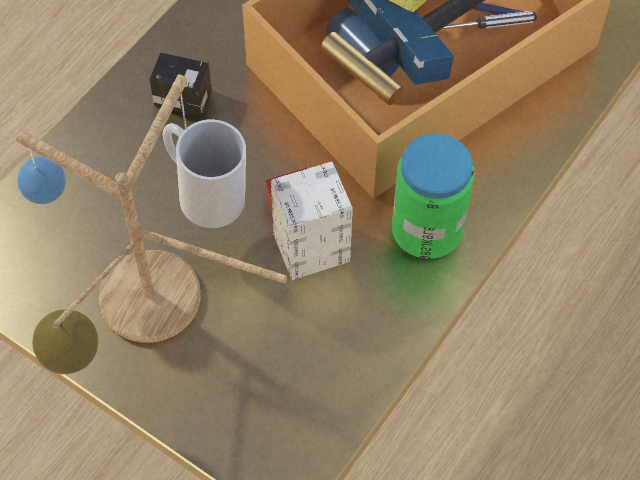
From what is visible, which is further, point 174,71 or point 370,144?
point 174,71

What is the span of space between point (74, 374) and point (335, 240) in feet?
1.09

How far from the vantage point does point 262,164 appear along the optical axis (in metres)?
1.61

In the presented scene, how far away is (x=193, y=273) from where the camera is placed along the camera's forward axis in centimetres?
152.3

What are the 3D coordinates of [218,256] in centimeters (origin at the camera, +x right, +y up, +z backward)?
(-10.5, -1.7, -133.9)

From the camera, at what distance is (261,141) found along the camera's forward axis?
1632mm

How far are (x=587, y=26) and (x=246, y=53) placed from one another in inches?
17.08

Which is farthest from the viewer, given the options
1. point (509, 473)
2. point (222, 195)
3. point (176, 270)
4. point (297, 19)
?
point (509, 473)

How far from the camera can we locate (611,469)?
2261 mm

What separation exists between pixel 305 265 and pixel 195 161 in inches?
6.94

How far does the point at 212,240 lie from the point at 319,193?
7.07 inches

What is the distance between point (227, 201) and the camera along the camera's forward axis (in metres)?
1.44

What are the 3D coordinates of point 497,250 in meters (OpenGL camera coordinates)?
(0.212, -0.013, -1.556)

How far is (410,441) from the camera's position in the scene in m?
2.29

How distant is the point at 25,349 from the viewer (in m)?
1.49

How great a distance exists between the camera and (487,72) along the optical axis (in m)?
1.54

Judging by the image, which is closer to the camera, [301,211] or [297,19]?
[301,211]
